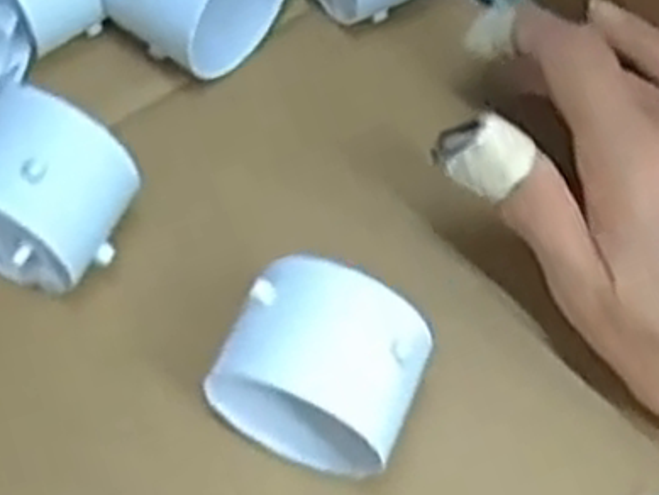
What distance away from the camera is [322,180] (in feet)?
1.227

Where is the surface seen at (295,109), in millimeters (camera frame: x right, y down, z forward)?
(-11, -44, 386)

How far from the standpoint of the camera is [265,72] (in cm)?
38.9

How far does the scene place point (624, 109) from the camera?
0.311 meters

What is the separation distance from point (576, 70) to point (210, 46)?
112 millimetres

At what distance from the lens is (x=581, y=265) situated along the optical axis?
0.310 metres

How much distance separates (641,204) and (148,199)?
0.477 feet

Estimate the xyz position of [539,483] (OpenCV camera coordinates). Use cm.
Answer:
(5.6, 6.3, 33.3)

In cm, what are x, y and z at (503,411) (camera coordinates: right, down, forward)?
(4.8, 4.4, 33.8)

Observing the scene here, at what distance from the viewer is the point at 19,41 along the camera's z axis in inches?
14.53

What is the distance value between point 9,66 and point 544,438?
195 millimetres

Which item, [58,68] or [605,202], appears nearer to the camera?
[605,202]

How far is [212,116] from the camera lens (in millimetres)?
381

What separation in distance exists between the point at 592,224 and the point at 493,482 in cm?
7.4

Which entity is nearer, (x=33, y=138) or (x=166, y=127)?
(x=33, y=138)

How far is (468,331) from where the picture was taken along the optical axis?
1.136 ft

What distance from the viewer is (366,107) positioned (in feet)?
1.272

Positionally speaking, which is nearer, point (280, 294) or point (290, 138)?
point (280, 294)

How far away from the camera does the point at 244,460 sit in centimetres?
33.1

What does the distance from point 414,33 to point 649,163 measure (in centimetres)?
11.8

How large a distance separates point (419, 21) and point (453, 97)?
30 millimetres
